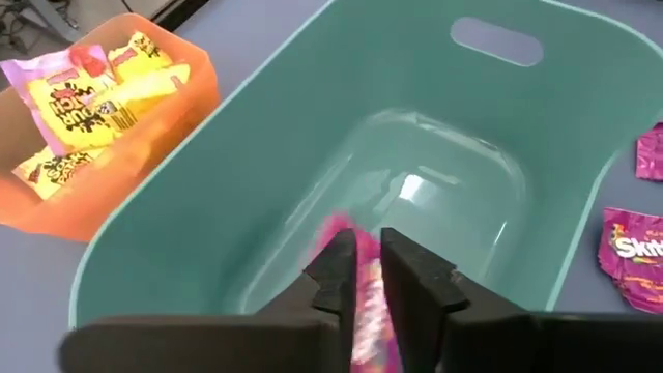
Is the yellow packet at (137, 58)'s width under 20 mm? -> no
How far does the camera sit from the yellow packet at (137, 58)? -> The camera is 28.5 cm from the yellow packet at (137, 58).
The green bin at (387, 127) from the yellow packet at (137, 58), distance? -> Around 22.5 cm.
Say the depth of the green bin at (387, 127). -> About 30.3 cm from the camera.
